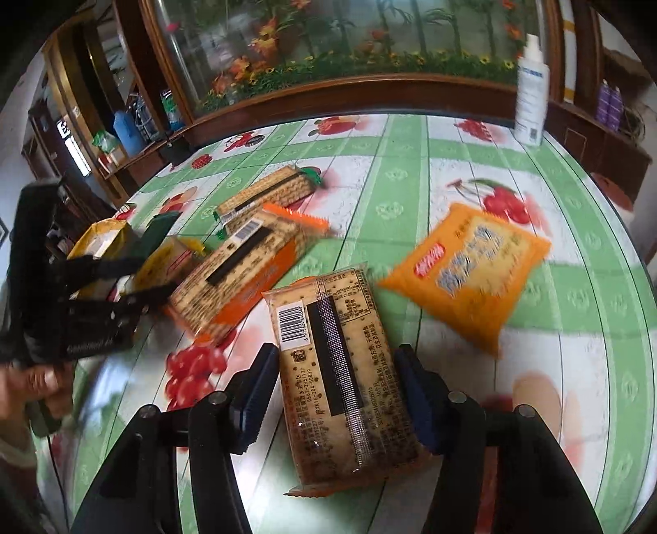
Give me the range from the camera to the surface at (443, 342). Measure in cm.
12.3
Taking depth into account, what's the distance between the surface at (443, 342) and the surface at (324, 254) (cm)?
9.9
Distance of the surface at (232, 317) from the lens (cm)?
14.8
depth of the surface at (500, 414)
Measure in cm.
6.3
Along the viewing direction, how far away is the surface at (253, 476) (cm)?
9.6
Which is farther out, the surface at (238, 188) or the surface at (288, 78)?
surface at (288, 78)
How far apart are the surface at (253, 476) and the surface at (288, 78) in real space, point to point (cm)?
124.5
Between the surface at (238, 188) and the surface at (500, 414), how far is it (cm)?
31.3
